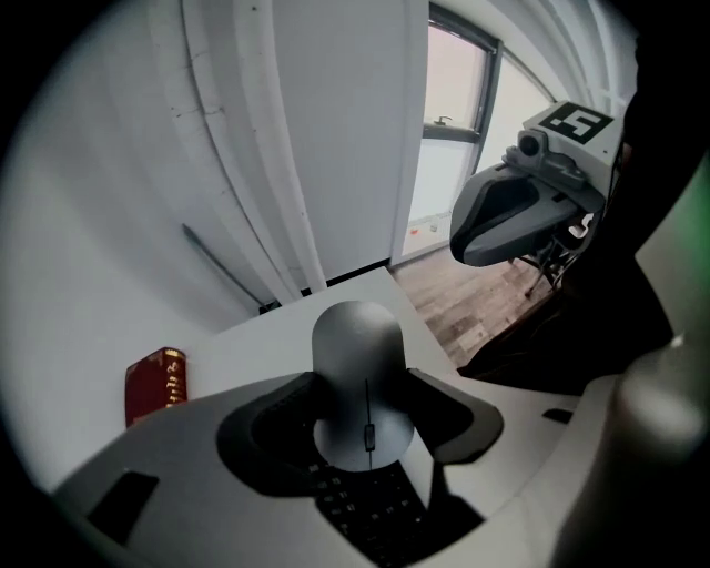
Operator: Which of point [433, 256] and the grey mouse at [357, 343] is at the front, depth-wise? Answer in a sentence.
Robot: The grey mouse at [357, 343] is in front.
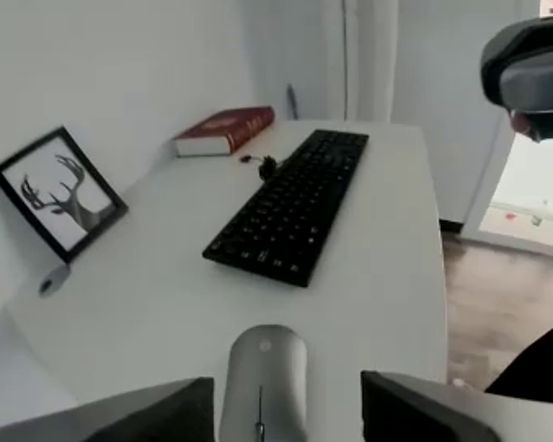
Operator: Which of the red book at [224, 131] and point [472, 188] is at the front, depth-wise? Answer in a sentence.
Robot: The red book at [224, 131] is in front.
